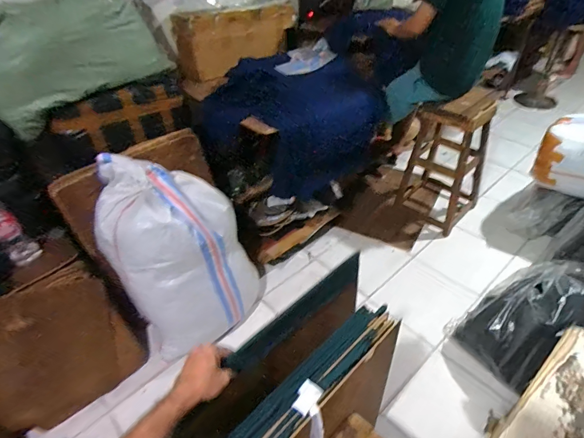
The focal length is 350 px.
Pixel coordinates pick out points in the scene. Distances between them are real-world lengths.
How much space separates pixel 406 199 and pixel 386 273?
2.265 feet

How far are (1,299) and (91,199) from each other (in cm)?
46.5

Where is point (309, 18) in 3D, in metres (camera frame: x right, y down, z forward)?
(0.112, -1.198, 2.241)

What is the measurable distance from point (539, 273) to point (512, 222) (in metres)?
0.667

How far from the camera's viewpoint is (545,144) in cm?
182.6

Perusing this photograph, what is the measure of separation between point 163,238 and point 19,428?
3.156 ft

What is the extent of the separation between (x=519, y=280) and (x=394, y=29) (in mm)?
1301

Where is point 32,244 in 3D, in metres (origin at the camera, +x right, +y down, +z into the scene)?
(-0.945, 0.102, 1.350)

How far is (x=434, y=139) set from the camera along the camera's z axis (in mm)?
2117

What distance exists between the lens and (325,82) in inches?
74.39

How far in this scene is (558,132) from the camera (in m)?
1.756

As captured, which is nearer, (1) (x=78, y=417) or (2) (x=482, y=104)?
(1) (x=78, y=417)

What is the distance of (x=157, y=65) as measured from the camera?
1.599 meters

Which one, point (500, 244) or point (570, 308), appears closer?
point (570, 308)

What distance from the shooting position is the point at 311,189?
81.55 inches

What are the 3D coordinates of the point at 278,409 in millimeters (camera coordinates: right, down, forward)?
(-24, 368, 656)

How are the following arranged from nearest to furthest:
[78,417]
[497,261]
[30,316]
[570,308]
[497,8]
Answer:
[570,308], [30,316], [78,417], [497,8], [497,261]

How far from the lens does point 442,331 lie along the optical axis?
5.263 feet

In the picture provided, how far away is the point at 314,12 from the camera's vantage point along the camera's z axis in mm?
2290

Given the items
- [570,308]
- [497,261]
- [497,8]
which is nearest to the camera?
[570,308]

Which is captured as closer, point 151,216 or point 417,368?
point 151,216

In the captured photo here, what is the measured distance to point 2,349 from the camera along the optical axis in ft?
4.204

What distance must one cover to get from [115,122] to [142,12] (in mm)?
444
